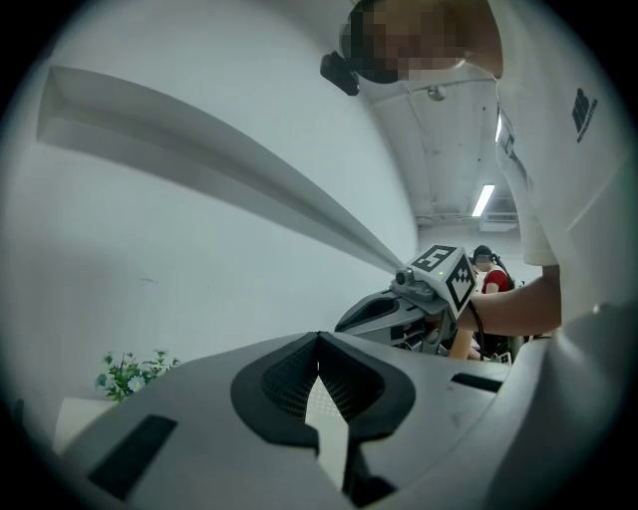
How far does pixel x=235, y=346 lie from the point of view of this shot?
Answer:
45.8 cm
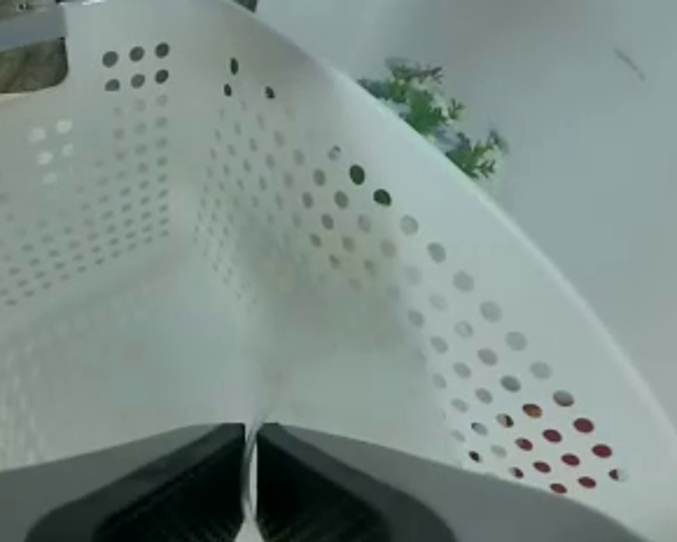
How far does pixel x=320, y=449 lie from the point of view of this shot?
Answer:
9.0 cm
